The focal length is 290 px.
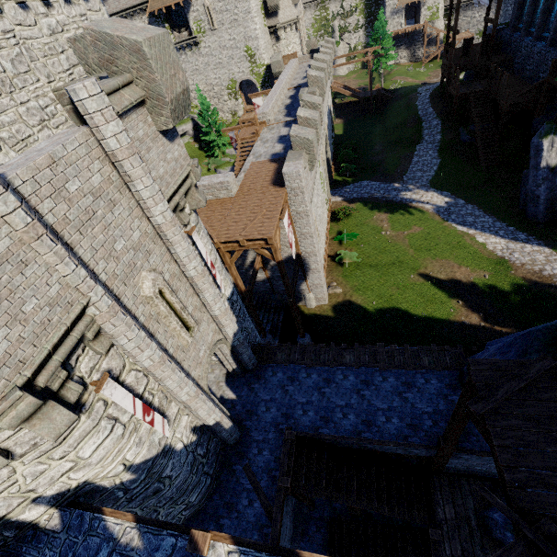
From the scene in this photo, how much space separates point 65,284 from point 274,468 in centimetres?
907

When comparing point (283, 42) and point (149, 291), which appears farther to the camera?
point (283, 42)

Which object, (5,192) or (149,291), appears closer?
(5,192)

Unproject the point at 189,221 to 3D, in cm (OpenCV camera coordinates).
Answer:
(-289, -185, 955)

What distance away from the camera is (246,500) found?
9.86 metres

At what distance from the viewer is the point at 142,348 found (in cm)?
660

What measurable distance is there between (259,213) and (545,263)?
19.6m

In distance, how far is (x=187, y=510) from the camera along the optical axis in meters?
9.55

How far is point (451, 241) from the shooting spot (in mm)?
23793

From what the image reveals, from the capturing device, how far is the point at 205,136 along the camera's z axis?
37461mm

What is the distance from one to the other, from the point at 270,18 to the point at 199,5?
900cm

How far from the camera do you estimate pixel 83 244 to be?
230 inches

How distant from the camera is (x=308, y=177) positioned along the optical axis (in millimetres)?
16627

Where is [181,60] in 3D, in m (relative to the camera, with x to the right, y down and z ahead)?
(-13.02, -29.36, 39.06)

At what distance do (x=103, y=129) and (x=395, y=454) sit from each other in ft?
44.1

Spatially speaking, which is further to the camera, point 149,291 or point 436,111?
point 436,111

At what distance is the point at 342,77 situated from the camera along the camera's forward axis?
2514 inches

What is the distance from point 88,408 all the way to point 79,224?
364cm

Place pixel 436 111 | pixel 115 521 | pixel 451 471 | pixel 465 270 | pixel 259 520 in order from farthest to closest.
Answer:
pixel 436 111 > pixel 465 270 > pixel 451 471 > pixel 259 520 > pixel 115 521

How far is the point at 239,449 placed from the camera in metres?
11.0

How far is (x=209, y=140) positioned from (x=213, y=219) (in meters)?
27.6

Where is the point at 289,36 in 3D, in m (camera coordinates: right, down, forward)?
(1.46, -33.27, 39.84)

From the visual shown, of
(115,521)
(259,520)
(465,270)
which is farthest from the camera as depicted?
(465,270)
